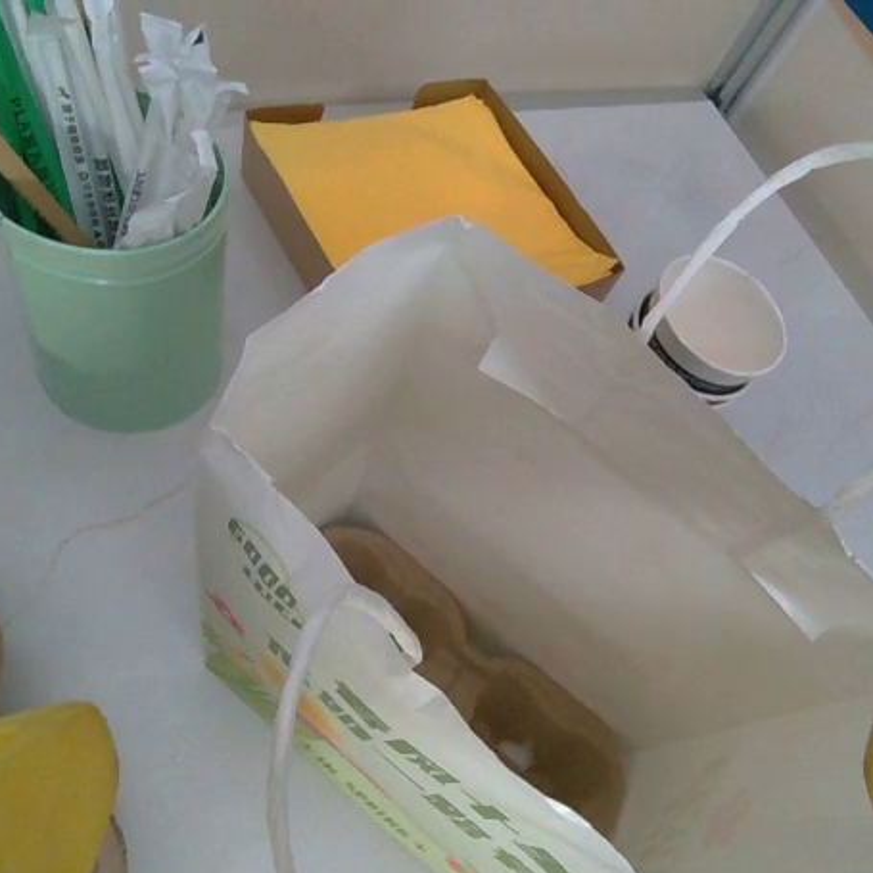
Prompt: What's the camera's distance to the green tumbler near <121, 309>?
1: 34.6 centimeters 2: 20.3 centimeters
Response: 1

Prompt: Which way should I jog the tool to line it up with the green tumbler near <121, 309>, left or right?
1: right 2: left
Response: 2

